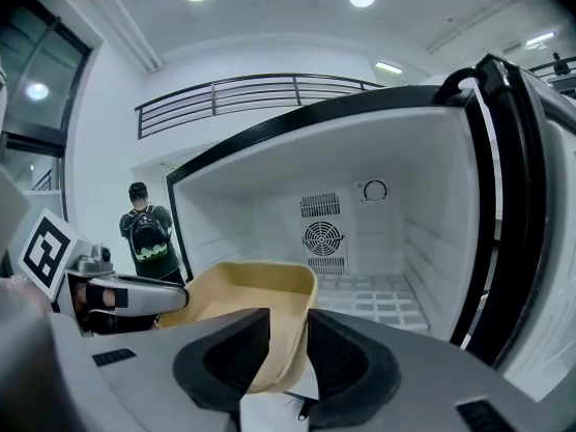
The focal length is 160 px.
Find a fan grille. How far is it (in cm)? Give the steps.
Pixel: (322, 238)
Opposite edges: (309, 225), (335, 251)
Span in the image = √((335 - 309)² + (251 - 225)²) = 37 px
Real span ≈ 8.3 cm
Depth = focal length · real span / span in the image = 160 · 8.3 / 37 = 35.9 cm
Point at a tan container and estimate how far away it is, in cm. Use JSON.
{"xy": [230, 287], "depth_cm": 20.8}
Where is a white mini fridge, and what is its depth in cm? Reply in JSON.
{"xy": [371, 189], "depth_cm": 28.5}
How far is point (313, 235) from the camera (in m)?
0.352
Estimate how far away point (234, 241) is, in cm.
34.1
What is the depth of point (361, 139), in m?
0.136
